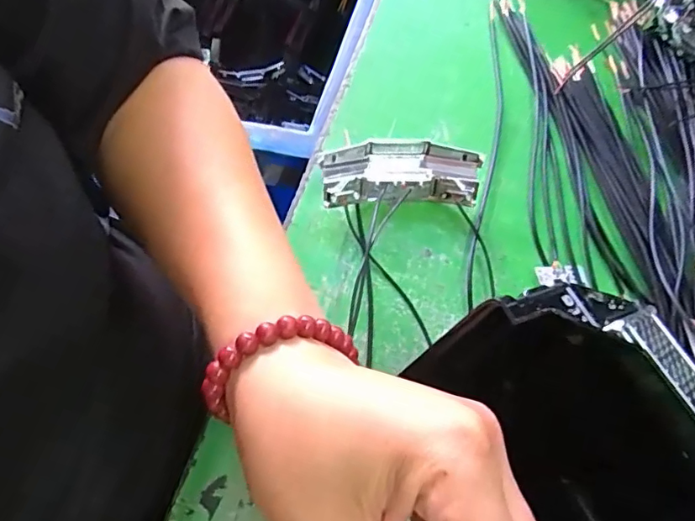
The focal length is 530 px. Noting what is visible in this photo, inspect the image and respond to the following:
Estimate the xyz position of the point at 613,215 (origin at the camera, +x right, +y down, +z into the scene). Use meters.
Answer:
(0.167, -0.028, 0.339)

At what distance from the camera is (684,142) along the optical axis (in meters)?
0.362

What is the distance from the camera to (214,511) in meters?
0.254

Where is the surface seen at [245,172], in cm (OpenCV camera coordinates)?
(-5.0, -4.3, 26.1)

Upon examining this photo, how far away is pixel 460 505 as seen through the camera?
13.6 centimetres

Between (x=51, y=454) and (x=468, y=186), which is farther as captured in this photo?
(x=468, y=186)

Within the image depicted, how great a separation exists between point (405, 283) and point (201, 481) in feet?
0.500

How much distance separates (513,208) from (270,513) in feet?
0.820

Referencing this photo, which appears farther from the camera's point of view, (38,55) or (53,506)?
(53,506)

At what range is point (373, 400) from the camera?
0.160 meters

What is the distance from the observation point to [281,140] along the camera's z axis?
39.2 centimetres

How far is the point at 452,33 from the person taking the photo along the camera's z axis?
16.55 inches

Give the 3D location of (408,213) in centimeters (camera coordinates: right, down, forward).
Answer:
(3.9, -3.0, 33.8)

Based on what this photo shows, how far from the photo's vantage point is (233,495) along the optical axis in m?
0.257

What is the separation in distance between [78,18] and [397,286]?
0.205m

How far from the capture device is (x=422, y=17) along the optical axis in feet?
1.416

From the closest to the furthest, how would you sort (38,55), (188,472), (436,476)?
(436,476), (38,55), (188,472)

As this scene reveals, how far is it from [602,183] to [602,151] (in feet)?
0.092

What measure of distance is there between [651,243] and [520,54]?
18.0cm

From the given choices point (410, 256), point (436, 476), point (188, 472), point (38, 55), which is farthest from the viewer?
point (410, 256)

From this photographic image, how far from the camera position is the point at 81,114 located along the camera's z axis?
224 millimetres

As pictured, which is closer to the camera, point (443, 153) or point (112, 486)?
point (112, 486)

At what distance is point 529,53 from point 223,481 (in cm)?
37.0
